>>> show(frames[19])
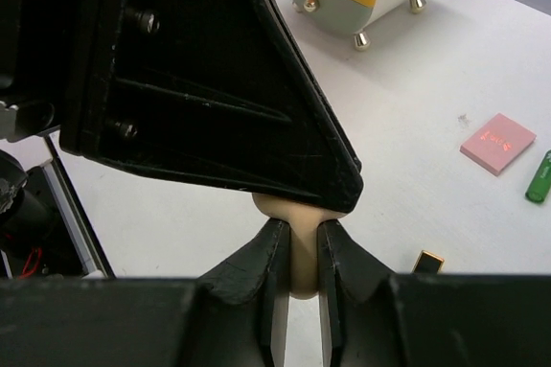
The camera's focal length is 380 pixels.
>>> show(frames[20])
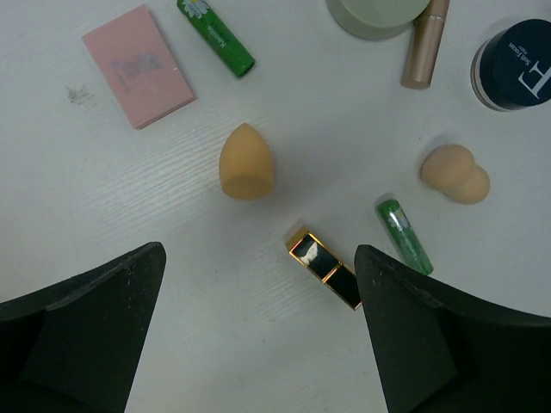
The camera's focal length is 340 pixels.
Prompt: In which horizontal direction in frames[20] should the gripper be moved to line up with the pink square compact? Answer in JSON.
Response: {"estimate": "left"}

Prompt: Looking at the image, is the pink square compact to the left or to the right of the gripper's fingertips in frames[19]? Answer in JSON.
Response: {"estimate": "right"}

